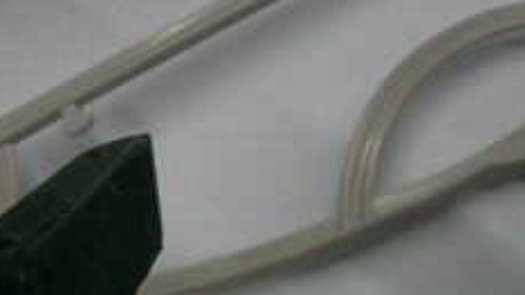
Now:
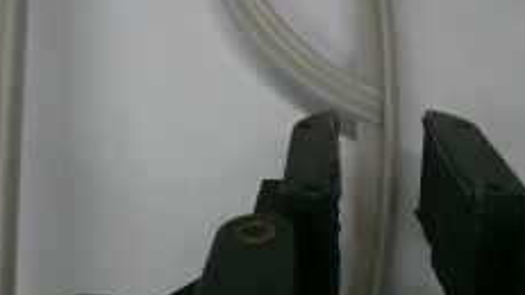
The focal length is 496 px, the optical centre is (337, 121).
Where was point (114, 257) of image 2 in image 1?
out of view
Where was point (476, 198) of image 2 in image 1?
on the gripper
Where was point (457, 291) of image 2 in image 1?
on the gripper
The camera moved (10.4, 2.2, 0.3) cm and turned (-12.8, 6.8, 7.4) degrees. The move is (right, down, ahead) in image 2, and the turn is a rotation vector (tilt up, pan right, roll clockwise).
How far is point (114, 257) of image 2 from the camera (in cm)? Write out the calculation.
Match in image 1: out of view, so can't triangulate
Depth by eye ≈ 10.1 cm
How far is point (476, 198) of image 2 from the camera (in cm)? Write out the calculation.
Match in image 1: it moves with the camera, so can't triangulate
Depth by eye ≈ 7.2 cm
